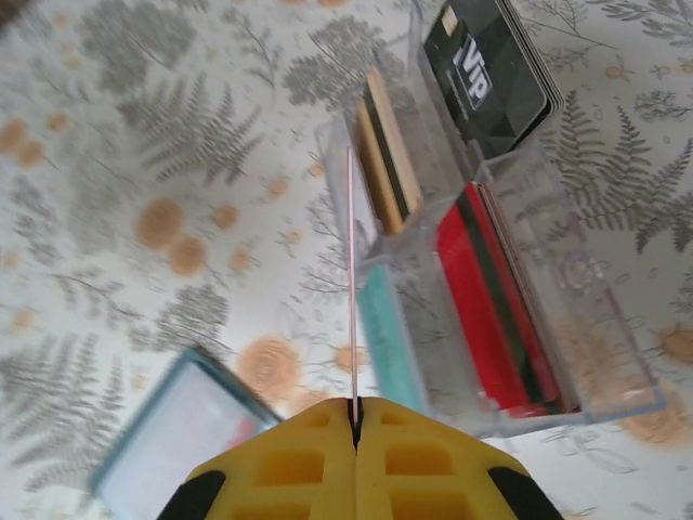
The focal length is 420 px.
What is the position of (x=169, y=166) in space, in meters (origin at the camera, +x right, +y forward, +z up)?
(-0.144, 0.337, 0.075)

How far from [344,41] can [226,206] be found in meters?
0.161

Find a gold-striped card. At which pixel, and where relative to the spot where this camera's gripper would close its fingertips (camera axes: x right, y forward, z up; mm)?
(390,151), offset (19, 118, 90)

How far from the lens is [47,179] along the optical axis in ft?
1.209

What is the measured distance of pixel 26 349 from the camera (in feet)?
1.032

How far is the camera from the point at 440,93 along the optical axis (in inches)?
8.09

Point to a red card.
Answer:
(488, 303)

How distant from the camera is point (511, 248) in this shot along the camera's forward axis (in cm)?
15.2

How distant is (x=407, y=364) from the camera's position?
192 millimetres

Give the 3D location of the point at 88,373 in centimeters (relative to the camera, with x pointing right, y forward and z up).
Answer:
(-18.4, 29.4, -8.0)

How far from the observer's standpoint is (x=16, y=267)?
13.53 inches

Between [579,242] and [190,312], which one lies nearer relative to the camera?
[579,242]

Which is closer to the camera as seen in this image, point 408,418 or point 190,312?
point 408,418

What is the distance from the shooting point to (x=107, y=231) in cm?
33.2

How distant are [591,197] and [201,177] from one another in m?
0.269

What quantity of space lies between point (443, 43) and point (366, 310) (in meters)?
0.143

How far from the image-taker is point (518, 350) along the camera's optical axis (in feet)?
0.497

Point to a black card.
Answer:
(488, 65)

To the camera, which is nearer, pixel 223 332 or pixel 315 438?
pixel 315 438

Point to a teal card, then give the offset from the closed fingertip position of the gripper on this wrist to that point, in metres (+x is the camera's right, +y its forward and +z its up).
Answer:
(390, 347), offset (0.019, 0.118, -0.008)

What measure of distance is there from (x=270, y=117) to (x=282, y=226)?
95 mm
